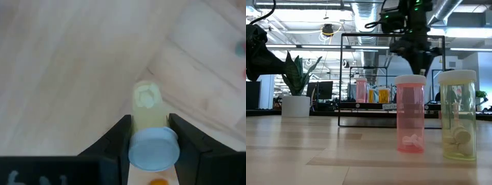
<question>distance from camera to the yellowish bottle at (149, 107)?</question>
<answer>Around 10.1 centimeters</answer>
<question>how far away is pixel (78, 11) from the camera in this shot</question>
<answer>Around 16.4 centimeters</answer>
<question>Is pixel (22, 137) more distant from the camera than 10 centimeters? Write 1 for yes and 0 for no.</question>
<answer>1</answer>
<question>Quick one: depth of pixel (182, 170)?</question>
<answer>Around 7.8 centimeters</answer>
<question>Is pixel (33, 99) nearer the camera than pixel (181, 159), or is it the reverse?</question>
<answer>Pixel (181, 159)</answer>
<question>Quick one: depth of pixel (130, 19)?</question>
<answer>Around 16.9 centimeters</answer>
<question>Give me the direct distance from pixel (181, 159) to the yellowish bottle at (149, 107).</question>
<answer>Around 3.4 centimeters</answer>
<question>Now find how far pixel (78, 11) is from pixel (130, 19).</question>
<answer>Around 5.1 centimeters</answer>
